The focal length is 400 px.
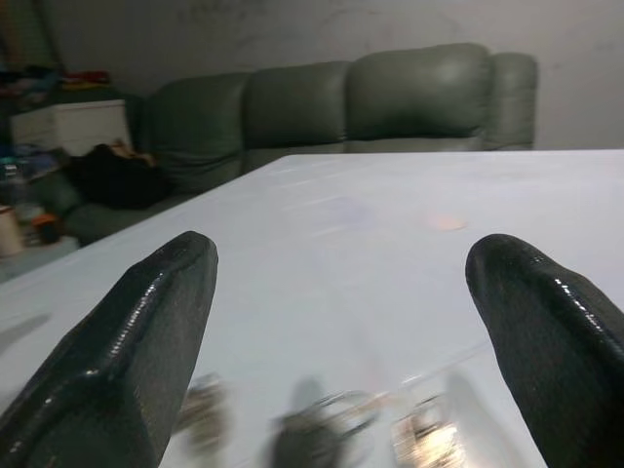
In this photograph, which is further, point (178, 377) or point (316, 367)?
point (316, 367)

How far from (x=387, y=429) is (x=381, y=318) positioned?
0.094 metres

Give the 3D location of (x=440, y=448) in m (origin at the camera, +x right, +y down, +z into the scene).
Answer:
(0.055, 0.094, 0.168)

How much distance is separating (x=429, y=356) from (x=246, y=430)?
4.28 inches

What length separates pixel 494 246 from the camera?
0.303ft

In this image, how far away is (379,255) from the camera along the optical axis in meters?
0.359

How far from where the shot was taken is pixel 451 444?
0.556 ft

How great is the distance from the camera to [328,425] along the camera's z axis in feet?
0.607

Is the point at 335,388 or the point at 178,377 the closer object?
the point at 178,377

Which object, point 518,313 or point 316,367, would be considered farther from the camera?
point 316,367

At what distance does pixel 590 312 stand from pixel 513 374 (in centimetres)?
2.6

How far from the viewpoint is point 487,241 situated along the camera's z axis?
0.319ft

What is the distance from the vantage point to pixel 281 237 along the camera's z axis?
424 mm

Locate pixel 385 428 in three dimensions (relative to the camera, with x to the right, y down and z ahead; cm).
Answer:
(3.5, 9.2, 18.1)

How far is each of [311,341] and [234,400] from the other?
6.3 centimetres

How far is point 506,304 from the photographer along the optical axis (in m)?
0.084

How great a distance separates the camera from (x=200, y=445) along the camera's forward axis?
7.16 inches

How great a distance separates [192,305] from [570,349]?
0.230 ft

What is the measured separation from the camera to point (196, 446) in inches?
7.15

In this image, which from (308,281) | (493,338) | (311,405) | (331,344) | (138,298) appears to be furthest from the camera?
(308,281)

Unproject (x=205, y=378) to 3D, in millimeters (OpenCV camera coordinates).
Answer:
(-59, 85, 222)

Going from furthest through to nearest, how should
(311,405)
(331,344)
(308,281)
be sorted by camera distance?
(308,281)
(331,344)
(311,405)

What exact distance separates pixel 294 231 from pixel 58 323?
231mm
